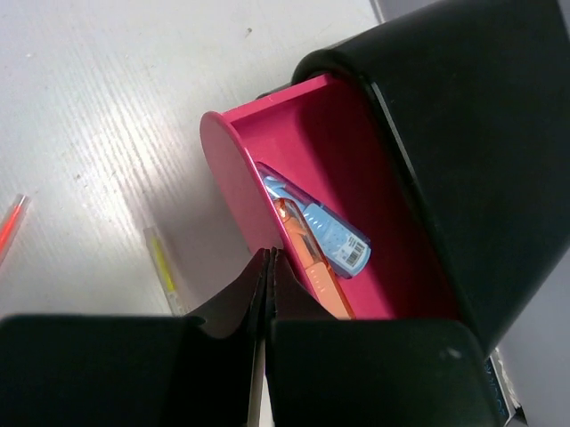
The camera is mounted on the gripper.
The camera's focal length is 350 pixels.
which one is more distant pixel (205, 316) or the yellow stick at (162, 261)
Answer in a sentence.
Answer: The yellow stick at (162, 261), it's more distant.
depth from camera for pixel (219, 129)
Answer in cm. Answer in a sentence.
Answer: The depth is 14.7cm.
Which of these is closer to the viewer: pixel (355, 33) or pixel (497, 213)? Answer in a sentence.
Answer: It looks like pixel (497, 213) is nearer.
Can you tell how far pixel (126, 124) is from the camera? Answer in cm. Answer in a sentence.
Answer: I'd estimate 27.1cm.
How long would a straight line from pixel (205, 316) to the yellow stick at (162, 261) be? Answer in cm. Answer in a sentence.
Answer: It's about 21.7cm.
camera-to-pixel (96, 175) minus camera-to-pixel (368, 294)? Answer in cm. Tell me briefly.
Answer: Roughly 3.6cm farther from the camera.
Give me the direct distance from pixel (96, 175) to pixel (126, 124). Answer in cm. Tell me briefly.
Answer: 4.6cm or so.
